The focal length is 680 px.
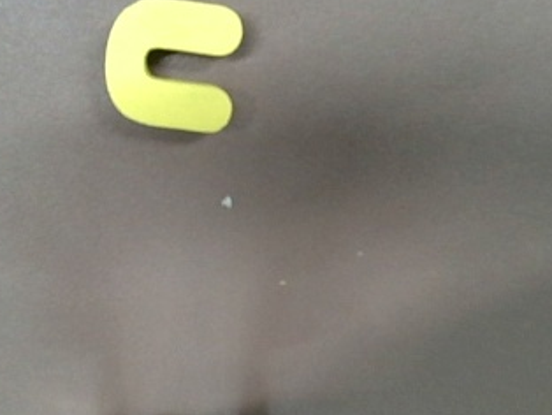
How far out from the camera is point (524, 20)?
13.8cm

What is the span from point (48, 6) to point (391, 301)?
3.69 inches

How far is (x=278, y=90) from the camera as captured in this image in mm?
137

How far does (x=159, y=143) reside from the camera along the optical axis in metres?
0.138

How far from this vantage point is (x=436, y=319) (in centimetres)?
15.3

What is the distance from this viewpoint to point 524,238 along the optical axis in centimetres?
15.0

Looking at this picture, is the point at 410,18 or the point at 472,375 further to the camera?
the point at 472,375

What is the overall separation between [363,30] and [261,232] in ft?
0.150

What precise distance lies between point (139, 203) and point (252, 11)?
45 mm

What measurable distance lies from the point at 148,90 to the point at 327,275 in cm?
5.5

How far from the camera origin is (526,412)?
0.161 metres

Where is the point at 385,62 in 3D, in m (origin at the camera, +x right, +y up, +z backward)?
(0.022, 0.029, -0.138)

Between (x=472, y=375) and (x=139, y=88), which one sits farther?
(x=472, y=375)

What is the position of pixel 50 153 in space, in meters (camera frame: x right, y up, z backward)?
(-0.046, 0.011, -0.136)

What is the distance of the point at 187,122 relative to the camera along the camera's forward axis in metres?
0.130

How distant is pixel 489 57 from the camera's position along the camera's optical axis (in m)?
0.140

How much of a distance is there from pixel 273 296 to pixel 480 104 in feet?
0.192

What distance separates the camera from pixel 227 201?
142 mm

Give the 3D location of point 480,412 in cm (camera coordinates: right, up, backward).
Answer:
(4.7, -4.8, -16.0)

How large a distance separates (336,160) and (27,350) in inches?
3.12
